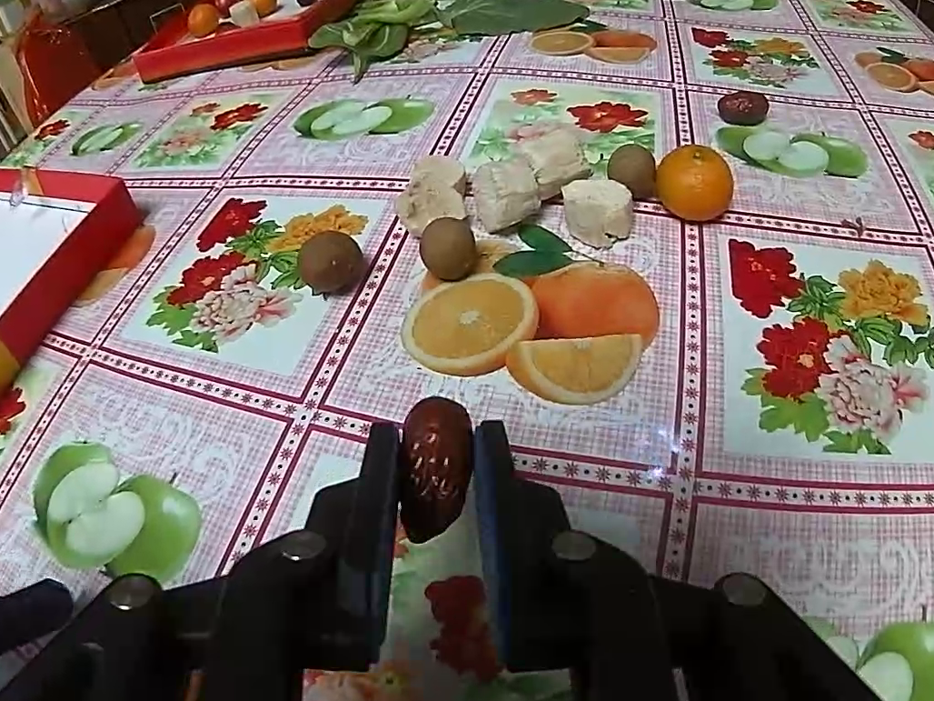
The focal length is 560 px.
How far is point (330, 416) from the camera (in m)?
0.180
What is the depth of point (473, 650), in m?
0.124
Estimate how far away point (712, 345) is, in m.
0.173
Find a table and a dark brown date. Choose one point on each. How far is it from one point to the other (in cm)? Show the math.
Table: pixel (847, 517), depth ~ 12.1 cm
Dark brown date: pixel (435, 468), depth ~ 11.4 cm
Gap across the image ~ 12.4 cm
Depth gap = 12.1 - 11.4 = 0.7 cm
Straight-line distance = sqrt(gap across the image**2 + depth gap**2) = sqrt(12.4**2 + 0.7**2) = 12.4 cm
